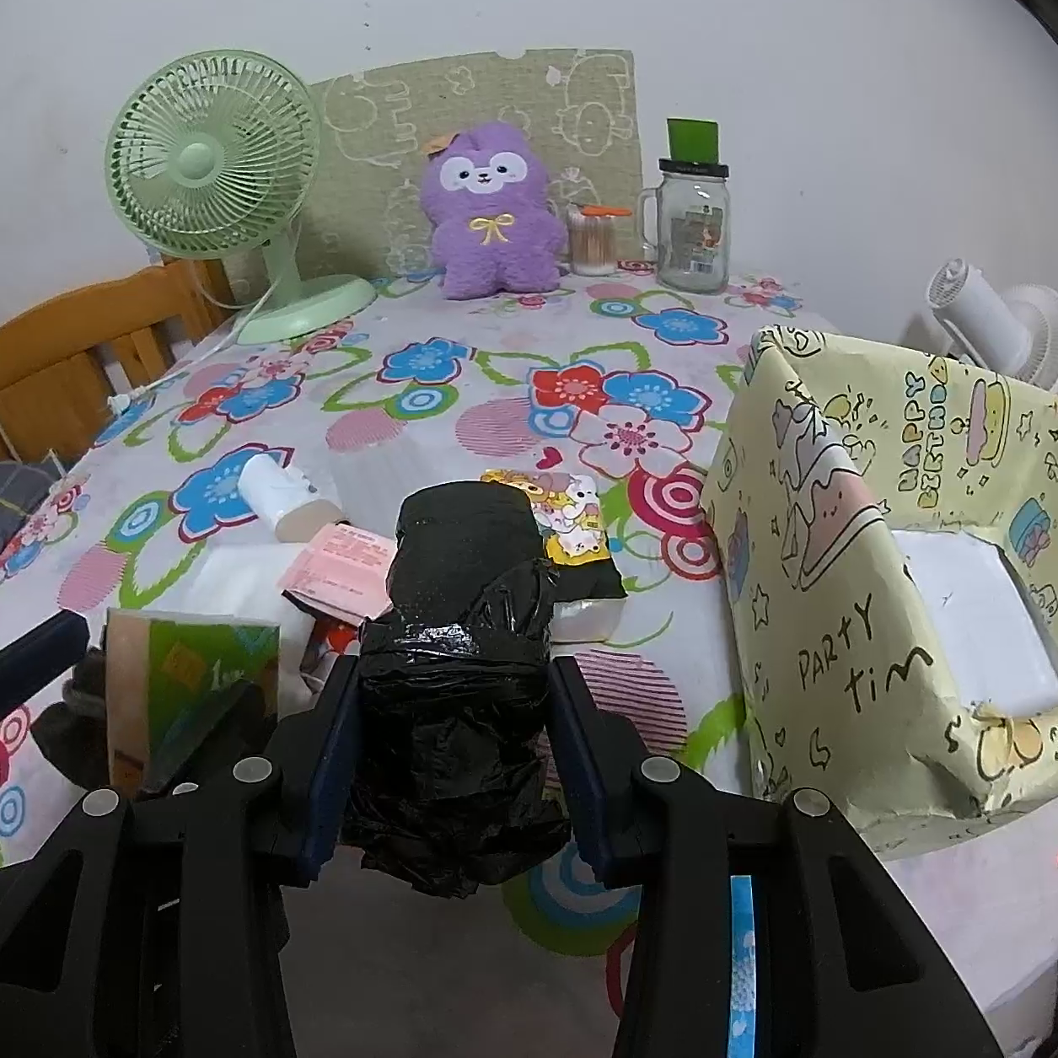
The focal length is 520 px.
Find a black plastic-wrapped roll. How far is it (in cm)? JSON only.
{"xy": [451, 812], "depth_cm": 10.0}
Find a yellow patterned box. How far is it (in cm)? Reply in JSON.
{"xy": [830, 451], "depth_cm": 9.7}
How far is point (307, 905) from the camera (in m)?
0.130
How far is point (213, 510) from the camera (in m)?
0.288
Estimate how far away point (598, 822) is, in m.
0.069
